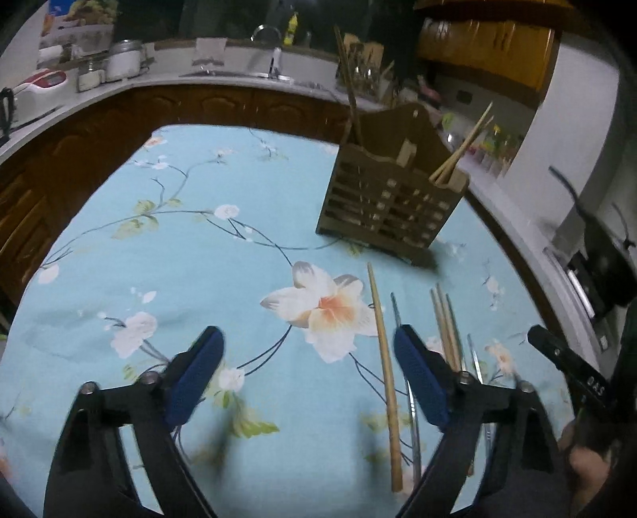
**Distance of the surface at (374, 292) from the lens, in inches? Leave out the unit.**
9.9

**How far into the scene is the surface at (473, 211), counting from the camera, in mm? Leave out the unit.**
523

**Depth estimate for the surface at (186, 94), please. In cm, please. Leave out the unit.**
92.3

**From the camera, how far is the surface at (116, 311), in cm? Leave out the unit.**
16.2

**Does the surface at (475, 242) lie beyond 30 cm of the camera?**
yes

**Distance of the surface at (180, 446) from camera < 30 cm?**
yes

